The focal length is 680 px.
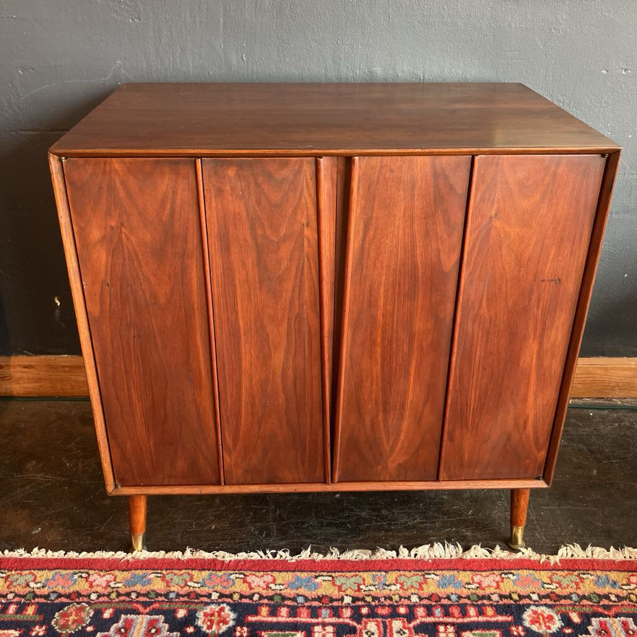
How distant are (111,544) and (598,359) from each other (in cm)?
148

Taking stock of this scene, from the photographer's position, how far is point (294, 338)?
135cm

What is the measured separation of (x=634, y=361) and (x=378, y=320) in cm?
113

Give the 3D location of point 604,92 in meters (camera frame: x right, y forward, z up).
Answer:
(0.73, 1.73, 0.57)

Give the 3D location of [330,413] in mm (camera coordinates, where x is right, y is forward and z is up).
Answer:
(24, 1441, -200)

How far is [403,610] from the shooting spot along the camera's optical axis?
146 cm

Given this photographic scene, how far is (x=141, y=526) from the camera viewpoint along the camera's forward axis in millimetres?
1580

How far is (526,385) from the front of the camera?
4.67 ft

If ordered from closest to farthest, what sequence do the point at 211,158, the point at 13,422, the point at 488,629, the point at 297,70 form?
1. the point at 211,158
2. the point at 488,629
3. the point at 297,70
4. the point at 13,422

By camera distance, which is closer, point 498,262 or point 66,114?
point 498,262

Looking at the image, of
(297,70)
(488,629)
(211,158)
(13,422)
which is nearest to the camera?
(211,158)

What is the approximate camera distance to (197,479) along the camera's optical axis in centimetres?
151

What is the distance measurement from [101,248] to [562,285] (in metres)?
0.87

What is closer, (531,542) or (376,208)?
(376,208)

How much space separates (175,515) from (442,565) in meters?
0.66

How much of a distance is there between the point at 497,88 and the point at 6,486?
159 centimetres

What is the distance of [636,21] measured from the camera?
5.42 ft

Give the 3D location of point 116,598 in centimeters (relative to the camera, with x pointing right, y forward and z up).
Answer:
(-44, 148, -61)

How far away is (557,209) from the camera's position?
1.24 m

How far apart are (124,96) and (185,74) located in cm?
21

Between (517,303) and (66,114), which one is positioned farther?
(66,114)

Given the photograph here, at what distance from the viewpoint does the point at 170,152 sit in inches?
45.3

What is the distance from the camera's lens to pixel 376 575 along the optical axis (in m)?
1.54
